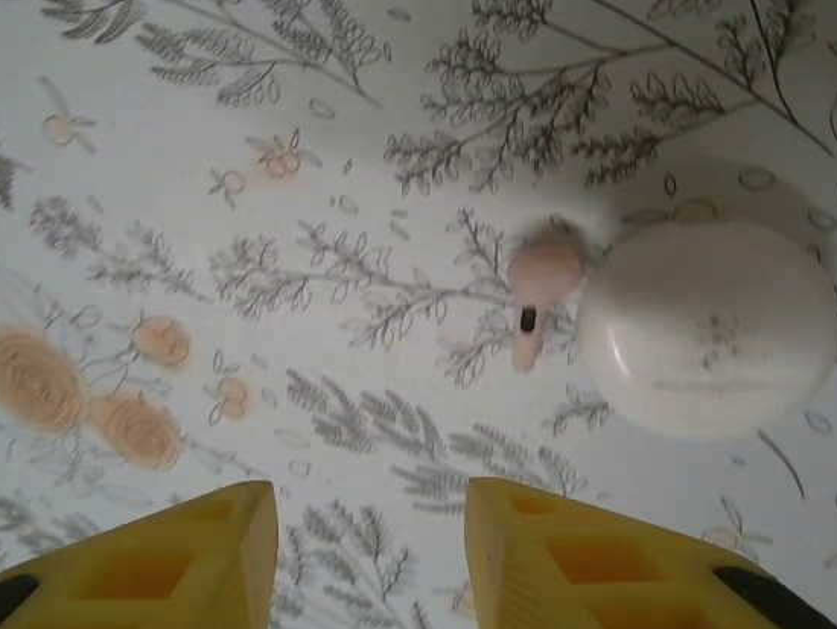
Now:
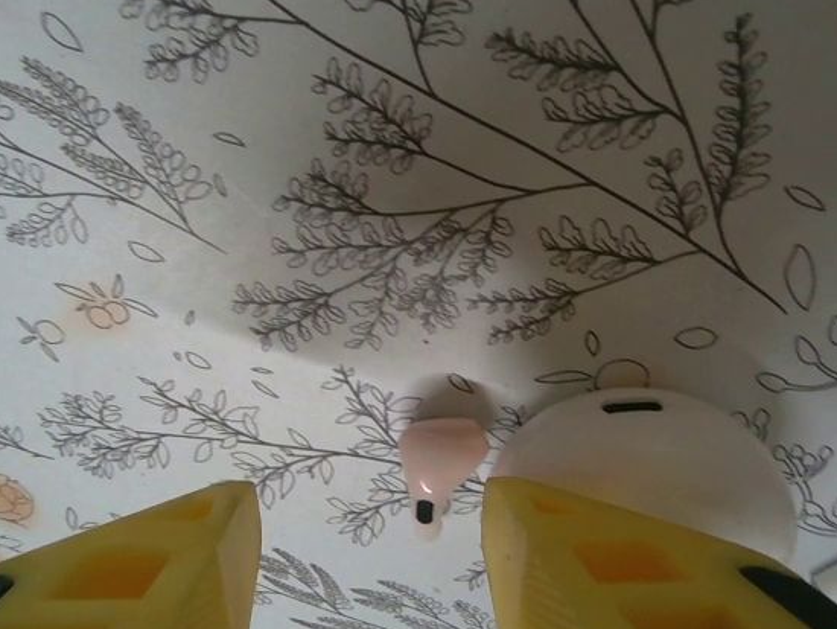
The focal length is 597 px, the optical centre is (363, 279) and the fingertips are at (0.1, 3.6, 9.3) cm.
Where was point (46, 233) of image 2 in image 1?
[247, 95]
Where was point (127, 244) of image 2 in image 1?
[308, 103]
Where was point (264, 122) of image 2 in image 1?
[427, 1]
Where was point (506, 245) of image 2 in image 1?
[604, 99]
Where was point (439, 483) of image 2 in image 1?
[538, 302]
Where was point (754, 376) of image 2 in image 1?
[805, 215]
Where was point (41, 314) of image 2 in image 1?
[230, 166]
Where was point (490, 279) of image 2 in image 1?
[590, 128]
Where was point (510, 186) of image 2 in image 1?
[610, 48]
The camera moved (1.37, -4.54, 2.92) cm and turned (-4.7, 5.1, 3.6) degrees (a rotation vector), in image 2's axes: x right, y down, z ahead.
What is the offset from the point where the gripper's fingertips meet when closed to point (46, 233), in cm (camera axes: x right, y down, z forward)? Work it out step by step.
Same point in image 1: (247, 95)
Lens distortion: small
Corrected for the turn = (247, 95) rotated by (4.7, -5.1, -3.6) degrees = (173, 45)
Shift in y = 45 - 233 = -188 px
Pixels from centre = 45 - 279 = -234 px
Depth = (focal length * move down - pixels from centre * move ahead) / shift = (597 * (-4.54) - (-234) * 2.92) / (-188) = (-2710.38 - (-683.28)) / (-188) = -2027.1 / (-188) = 10.8 cm
Right of the camera = (x - centre x) * depth / focal length = (46 - 363) * 10.8 / 597 = -5.7 cm
Down from the camera = (y - centre y) * depth / focal length = (233 - 279) * 10.8 / 597 = -0.8 cm
From the fingertips = (right, down, depth) - fingertips = (-5.7, -0.8, 10.8) - (0.1, 3.6, 9.3) = (-5.8, -4.4, 1.5) cm
Is that point where the fingertips would close? no
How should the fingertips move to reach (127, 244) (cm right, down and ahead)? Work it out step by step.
Same point in image 1: (308, 103)
Lens distortion: small
Corrected for the turn = (308, 103) rotated by (4.7, -5.1, -3.6) degrees = (238, 51)
Shift in y = 51 - 244 = -193 px
Pixels from centre = 51 - 279 = -228 px
Depth = (focal length * move down - pixels from centre * move ahead) / shift = (597 * (-4.54) - (-228) * 2.92) / (-193) = (-2710.38 - (-665.76)) / (-193) = -2044.62 / (-193) = 10.6 cm
Right of the camera = (x - centre x) * depth / focal length = (127 - 363) * 10.6 / 597 = -4.2 cm
Down from the camera = (y - centre y) * depth / focal length = (244 - 279) * 10.6 / 597 = -0.6 cm
From the fingertips = (right, down, depth) - fingertips = (-4.2, -0.6, 10.6) - (0.1, 3.6, 9.3) = (-4.3, -4.2, 1.3) cm
Is that point where the fingertips would close? no
